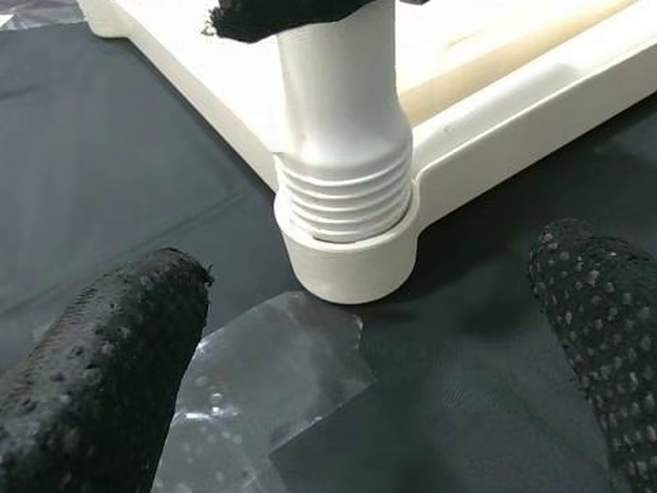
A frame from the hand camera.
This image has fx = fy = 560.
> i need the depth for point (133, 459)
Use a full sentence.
The z-distance from the camera to point (133, 459) is 70 mm.
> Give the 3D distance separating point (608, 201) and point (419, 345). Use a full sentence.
The actual distance between point (608, 201) and point (419, 345) is close to 119 mm.
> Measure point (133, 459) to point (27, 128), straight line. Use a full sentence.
The vector from point (133, 459) to point (27, 128) has a length of 363 mm.
